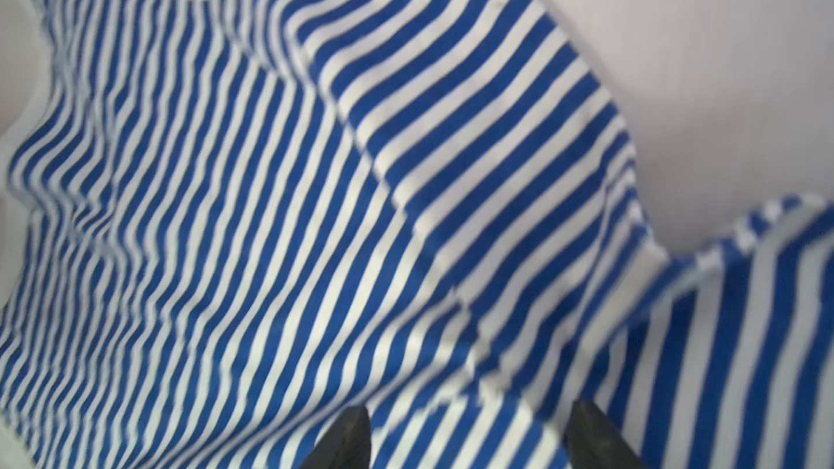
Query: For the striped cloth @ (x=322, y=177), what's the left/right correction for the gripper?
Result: For the striped cloth @ (x=322, y=177): 4.7 cm left.
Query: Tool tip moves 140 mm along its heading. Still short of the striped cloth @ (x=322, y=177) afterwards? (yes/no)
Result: no
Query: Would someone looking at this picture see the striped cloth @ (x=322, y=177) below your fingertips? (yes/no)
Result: No.
